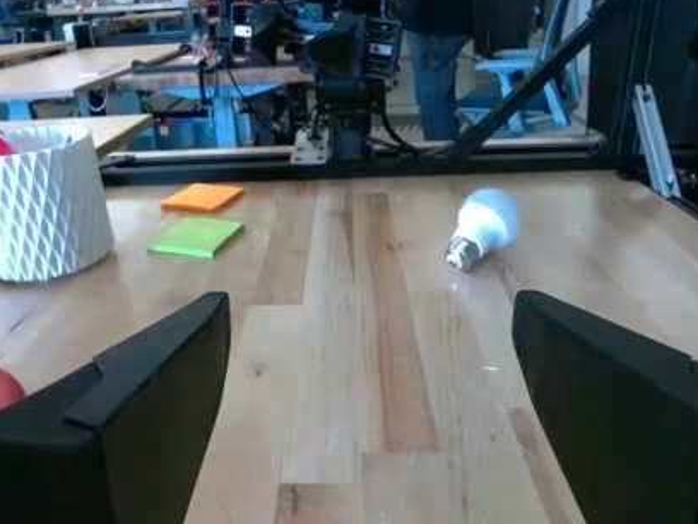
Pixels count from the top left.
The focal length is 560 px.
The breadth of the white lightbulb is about 2 inches.
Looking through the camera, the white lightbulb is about 19 inches away.
